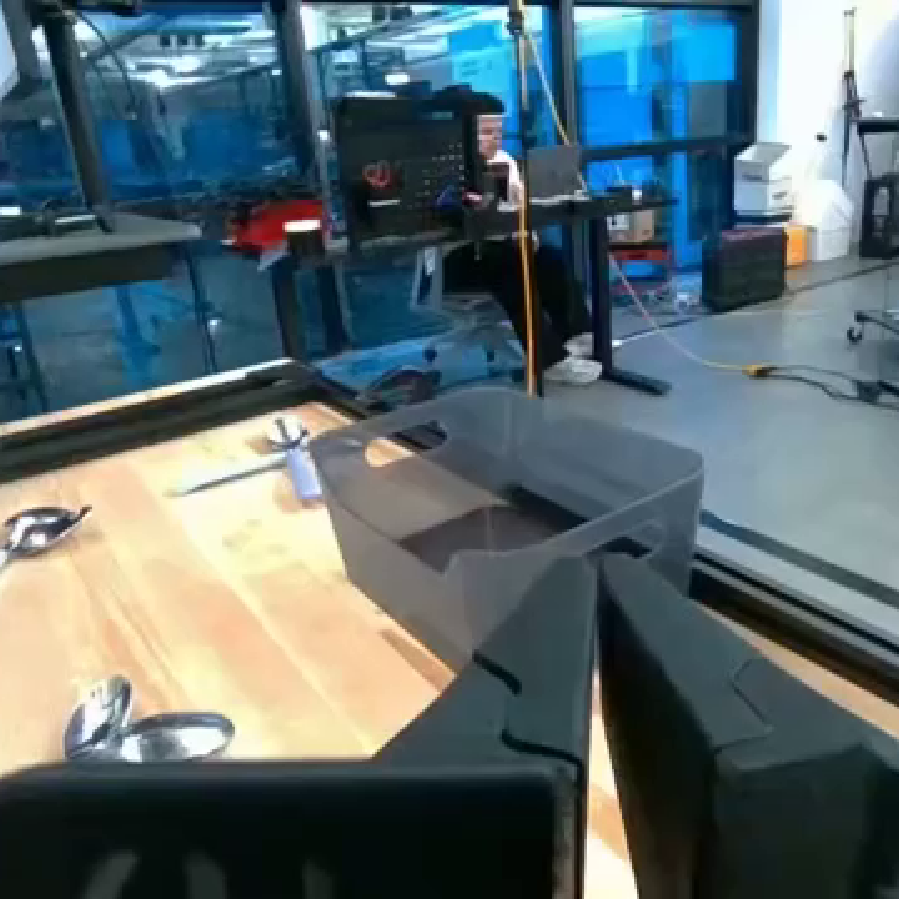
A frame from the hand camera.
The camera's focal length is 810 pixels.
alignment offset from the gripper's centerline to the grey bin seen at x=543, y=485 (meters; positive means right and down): 0.005, 0.143
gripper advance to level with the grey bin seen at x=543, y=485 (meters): 0.369
